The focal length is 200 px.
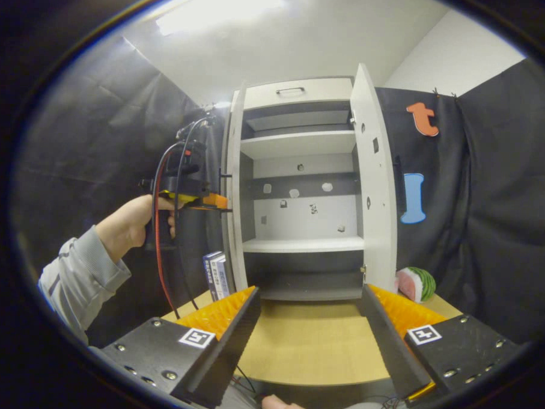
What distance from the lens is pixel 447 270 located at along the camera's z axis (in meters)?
0.77

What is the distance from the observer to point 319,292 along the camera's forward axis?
2.318 ft

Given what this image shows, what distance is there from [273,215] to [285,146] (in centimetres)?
40.6

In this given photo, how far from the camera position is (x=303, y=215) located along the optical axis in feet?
3.14

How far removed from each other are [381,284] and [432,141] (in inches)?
39.39

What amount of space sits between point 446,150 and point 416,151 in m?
0.21

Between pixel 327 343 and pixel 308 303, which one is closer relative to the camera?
pixel 327 343

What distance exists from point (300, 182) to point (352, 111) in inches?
18.48

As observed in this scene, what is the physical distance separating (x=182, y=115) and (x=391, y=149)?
1.24 metres

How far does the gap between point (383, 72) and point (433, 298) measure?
273.6 centimetres

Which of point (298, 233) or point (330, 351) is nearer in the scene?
point (330, 351)

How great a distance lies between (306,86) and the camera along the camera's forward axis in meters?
0.65

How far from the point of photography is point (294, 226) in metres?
0.97

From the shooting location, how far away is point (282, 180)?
97.9 centimetres

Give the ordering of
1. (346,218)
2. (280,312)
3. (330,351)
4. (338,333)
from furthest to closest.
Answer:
(346,218)
(280,312)
(338,333)
(330,351)

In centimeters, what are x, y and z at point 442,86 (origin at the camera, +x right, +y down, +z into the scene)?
(122.1, -107.9, 76.1)

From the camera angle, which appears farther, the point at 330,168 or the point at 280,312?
the point at 330,168

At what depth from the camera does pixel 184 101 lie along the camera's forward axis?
3.104 feet

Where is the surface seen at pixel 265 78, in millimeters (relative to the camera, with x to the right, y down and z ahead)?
(-197, -1903, 2084)

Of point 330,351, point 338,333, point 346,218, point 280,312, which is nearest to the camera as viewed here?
point 330,351

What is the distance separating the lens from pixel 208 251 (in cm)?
126.1

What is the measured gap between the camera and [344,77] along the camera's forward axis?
621 millimetres

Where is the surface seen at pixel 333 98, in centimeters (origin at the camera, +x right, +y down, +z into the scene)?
(21.3, -47.3, 62.1)
